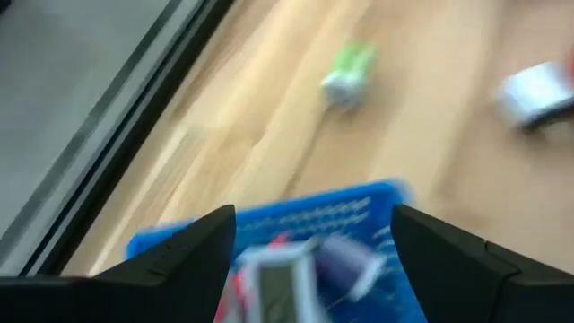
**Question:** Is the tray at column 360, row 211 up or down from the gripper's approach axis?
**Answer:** In the tool frame, the vertical direction toward the tray at column 360, row 211 is down.

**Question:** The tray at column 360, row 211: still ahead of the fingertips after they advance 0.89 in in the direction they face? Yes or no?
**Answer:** yes

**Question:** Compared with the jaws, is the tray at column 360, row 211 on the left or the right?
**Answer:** From the hand's current position, the tray at column 360, row 211 is to the right.

